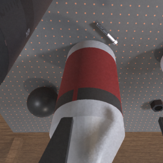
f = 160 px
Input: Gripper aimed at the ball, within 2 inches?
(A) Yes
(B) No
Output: (B)
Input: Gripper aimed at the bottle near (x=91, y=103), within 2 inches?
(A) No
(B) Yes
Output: (B)
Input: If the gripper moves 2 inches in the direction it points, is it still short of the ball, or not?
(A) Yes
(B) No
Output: (A)
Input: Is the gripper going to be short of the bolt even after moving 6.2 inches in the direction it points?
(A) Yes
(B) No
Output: (B)
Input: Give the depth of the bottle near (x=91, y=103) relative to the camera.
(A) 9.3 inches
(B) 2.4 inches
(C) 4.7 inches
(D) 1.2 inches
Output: (C)
